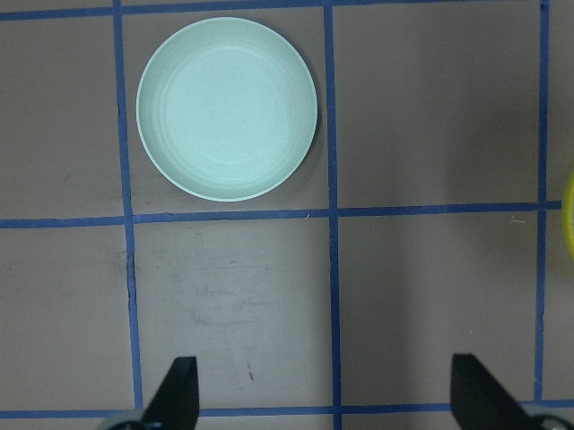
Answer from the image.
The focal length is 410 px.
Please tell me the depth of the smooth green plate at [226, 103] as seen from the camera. The camera is 47.8 cm from the smooth green plate at [226, 103].
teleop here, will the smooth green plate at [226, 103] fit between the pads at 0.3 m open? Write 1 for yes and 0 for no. 1
